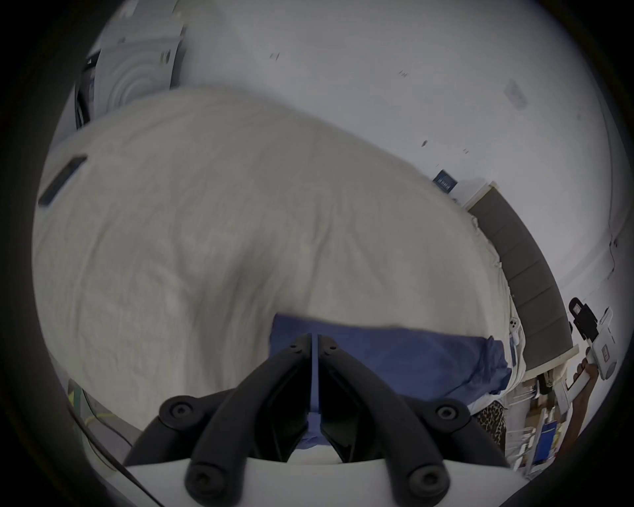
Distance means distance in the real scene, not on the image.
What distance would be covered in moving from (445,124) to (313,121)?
0.789 meters

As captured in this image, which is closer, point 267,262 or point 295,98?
point 267,262

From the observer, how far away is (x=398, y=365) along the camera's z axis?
223 millimetres

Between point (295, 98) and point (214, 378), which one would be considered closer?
point (214, 378)

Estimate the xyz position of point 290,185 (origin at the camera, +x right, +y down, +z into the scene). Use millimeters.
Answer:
(-52, -132, 342)

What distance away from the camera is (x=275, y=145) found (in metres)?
0.412

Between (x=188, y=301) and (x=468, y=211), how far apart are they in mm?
1562

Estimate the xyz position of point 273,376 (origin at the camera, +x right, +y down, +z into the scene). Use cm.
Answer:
(-1.8, 5.0, 6.5)

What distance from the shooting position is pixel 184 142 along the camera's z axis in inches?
11.57

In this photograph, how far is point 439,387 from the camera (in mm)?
219

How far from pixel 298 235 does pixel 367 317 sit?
161mm

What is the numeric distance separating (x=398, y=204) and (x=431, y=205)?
0.923 feet

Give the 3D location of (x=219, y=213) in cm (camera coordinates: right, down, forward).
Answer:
(-14.4, -6.0, 24.5)

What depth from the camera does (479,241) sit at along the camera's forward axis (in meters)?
0.756

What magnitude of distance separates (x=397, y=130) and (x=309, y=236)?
3.285 feet

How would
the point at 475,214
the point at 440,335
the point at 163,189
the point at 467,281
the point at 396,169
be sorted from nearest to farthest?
the point at 163,189, the point at 440,335, the point at 467,281, the point at 396,169, the point at 475,214

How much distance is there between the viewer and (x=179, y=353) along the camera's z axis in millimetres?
136

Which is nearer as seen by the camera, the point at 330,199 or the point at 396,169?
the point at 330,199

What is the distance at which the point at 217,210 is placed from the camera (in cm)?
24.6

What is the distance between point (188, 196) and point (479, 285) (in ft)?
2.780

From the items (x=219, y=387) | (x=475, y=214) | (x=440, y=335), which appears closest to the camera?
(x=219, y=387)

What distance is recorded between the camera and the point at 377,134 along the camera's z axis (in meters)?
0.896

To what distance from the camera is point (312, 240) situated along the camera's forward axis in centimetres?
29.0
